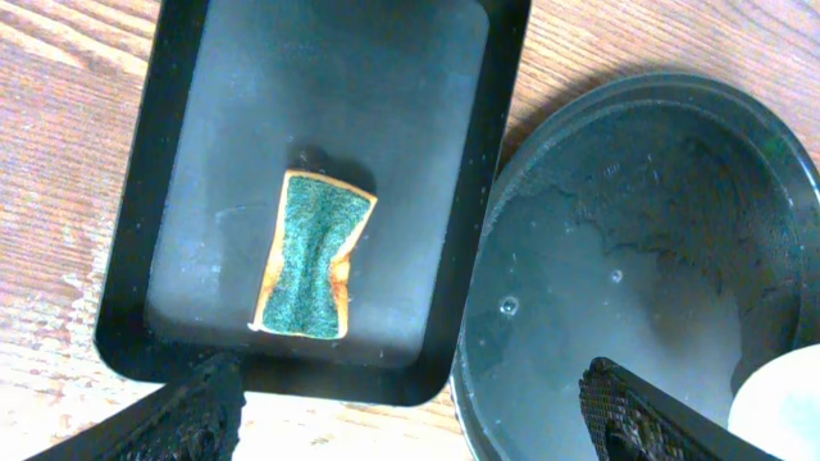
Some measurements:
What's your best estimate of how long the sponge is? 93 mm
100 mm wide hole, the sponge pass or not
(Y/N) Y
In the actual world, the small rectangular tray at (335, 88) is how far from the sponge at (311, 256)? 106 mm
